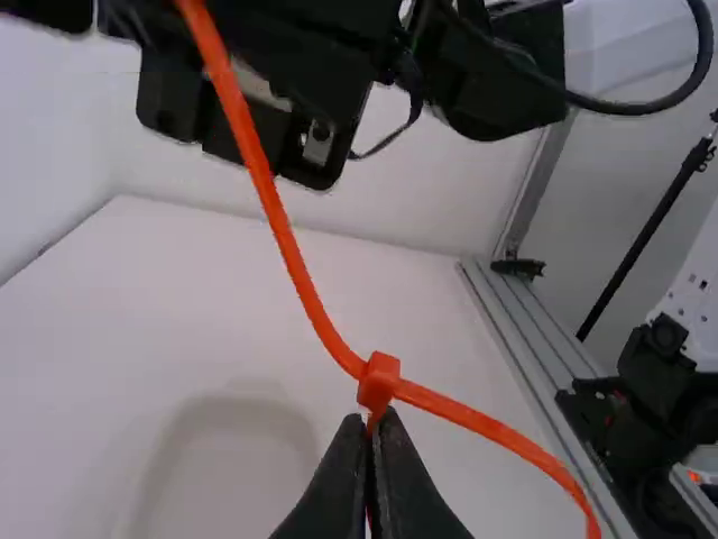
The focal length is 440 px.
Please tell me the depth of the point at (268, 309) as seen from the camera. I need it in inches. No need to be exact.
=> 24 inches
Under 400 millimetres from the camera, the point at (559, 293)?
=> no
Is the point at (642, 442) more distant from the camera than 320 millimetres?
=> yes
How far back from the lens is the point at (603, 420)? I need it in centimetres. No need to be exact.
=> 50 centimetres
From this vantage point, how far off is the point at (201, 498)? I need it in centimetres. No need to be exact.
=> 35 centimetres
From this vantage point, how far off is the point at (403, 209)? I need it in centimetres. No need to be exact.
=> 90 centimetres
